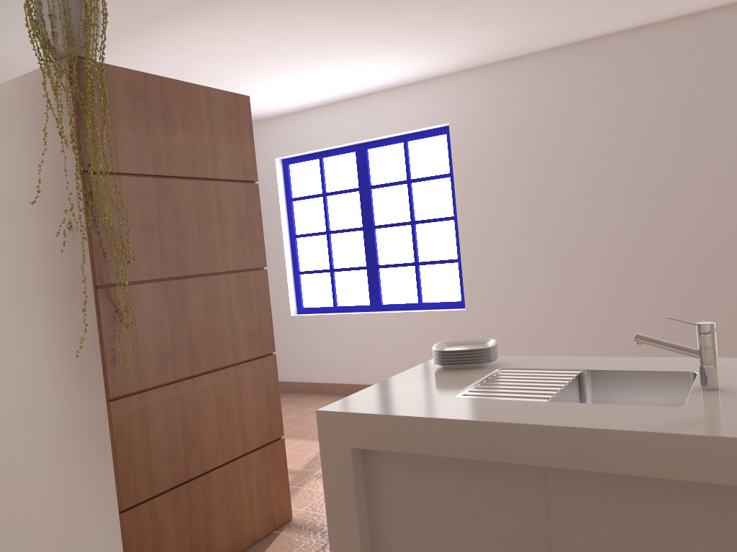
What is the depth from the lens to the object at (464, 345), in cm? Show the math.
Opposite edges: (432, 347), (496, 343)
Real size parallel to the image plane ≈ 23.0 cm
Apparent size = √((496 - 432)² + (347 - 343)²) = 64 px
Focal length ≈ 640 px
Distance = focal length · real size / apparent size = 640 · 23.0 / 64 = 230.0 cm
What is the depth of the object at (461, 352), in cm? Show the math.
Opposite edges: (433, 357), (497, 351)
Real size parallel to the image plane ≈ 23.0 cm
Apparent size = √((497 - 433)² + (357 - 351)²) = 64 px
Distance = focal length · real size / apparent size = 640 · 23.0 / 64 = 230.0 cm
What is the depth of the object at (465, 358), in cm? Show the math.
Opposite edges: (433, 359), (497, 356)
Real size parallel to the image plane ≈ 23.0 cm
Apparent size = √((497 - 433)² + (359 - 356)²) = 64 px
Distance = focal length · real size / apparent size = 640 · 23.0 / 64 = 230.0 cm
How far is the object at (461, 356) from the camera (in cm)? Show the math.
Opposite edges: (433, 358), (497, 355)
Real size parallel to the image plane ≈ 23.0 cm
Apparent size = √((497 - 433)² + (358 - 355)²) = 64 px
Distance = focal length · real size / apparent size = 640 · 23.0 / 64 = 230.0 cm
